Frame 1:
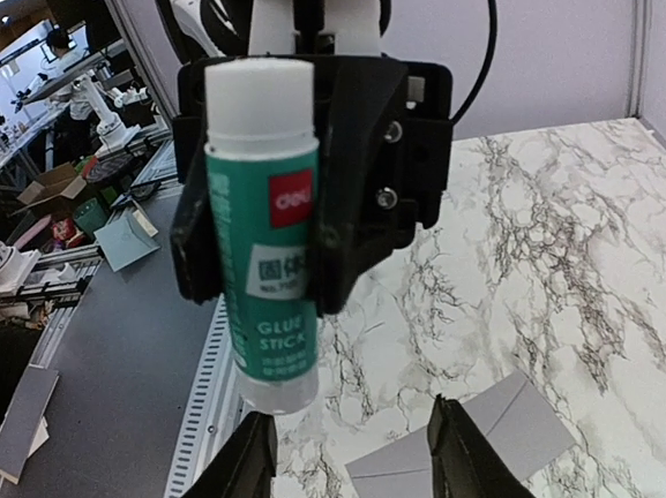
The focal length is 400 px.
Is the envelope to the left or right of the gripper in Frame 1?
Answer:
Right.
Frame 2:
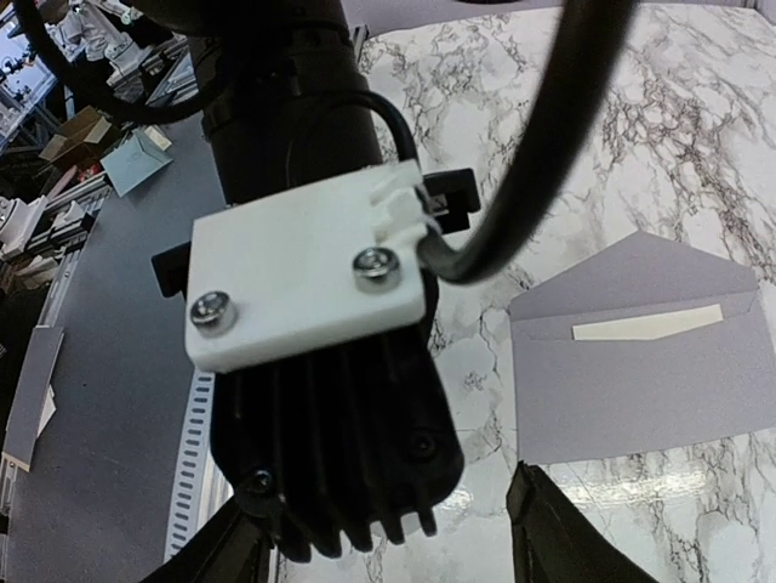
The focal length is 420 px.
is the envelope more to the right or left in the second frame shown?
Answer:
Right.
